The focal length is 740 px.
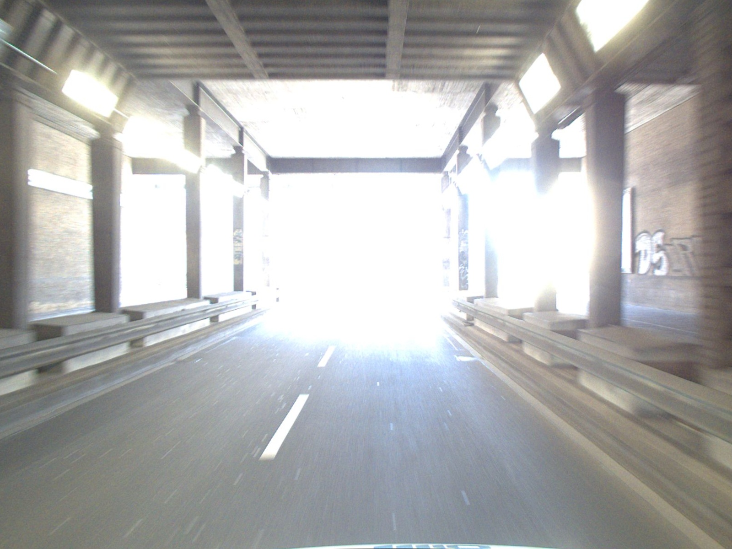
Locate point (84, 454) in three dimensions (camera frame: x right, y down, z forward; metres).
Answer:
(-2.47, 1.51, 6.60)

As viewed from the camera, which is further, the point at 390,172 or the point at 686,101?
the point at 390,172

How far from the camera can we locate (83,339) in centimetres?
1056

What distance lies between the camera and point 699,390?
5.45m

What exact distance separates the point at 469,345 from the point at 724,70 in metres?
10.4

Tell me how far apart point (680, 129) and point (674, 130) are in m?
0.47

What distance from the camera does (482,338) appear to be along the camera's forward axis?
15.2 meters

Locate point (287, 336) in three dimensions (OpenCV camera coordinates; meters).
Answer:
(-1.93, 1.45, 18.22)

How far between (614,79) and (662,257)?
15326mm

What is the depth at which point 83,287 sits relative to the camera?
88.5 feet

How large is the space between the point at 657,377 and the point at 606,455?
782 mm

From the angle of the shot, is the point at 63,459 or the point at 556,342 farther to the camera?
the point at 556,342

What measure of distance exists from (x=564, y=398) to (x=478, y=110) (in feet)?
44.7

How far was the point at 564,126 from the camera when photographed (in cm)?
1230

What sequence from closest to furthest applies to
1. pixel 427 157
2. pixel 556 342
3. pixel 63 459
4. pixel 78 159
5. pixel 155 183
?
pixel 63 459 < pixel 556 342 < pixel 78 159 < pixel 427 157 < pixel 155 183

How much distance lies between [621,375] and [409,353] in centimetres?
709

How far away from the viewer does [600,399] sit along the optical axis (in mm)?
7826

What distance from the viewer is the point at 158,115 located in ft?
78.3

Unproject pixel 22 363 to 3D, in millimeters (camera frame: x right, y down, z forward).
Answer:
(-4046, 992, 8866)

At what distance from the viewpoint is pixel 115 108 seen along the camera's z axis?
42.2 ft

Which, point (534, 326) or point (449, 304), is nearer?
point (534, 326)

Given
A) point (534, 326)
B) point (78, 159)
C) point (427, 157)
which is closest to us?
point (534, 326)

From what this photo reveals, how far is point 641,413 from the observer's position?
6893mm
